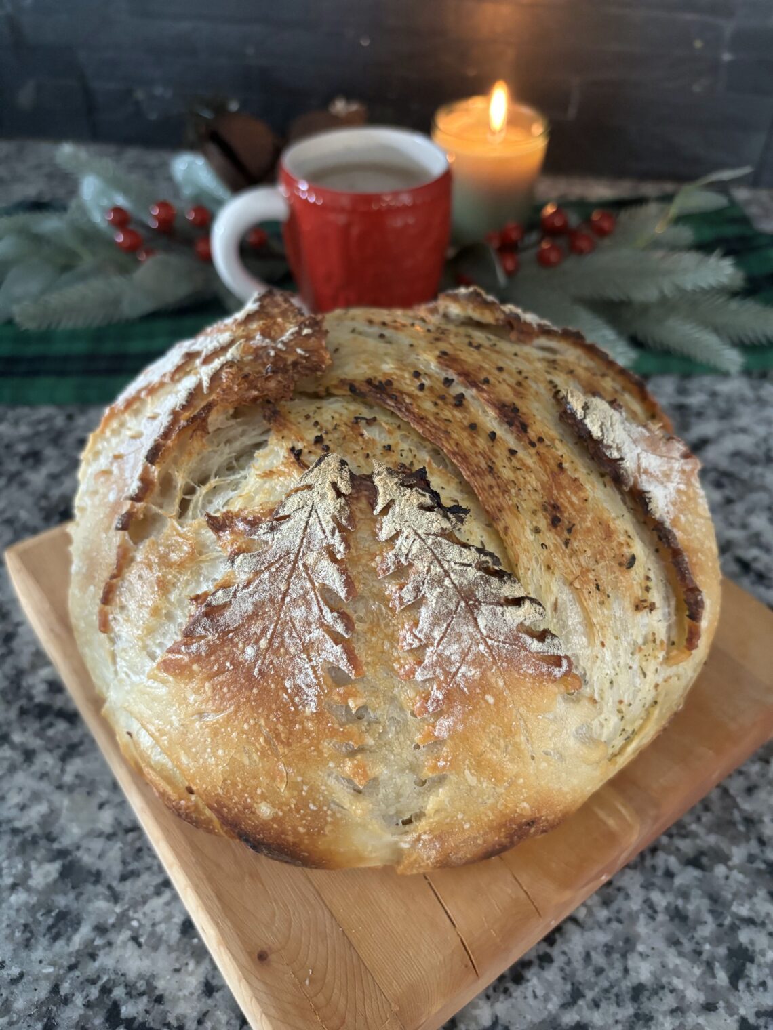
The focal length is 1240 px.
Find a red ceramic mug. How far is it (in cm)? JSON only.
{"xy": [350, 218], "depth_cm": 69.8}
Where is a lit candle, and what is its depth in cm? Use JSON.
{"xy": [489, 158], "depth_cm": 80.6}
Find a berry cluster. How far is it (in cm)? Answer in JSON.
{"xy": [167, 229], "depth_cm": 81.0}
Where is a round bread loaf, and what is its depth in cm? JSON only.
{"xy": [390, 578], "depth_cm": 49.9}
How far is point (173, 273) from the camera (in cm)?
78.8
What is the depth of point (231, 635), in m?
0.495
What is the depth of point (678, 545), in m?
0.536
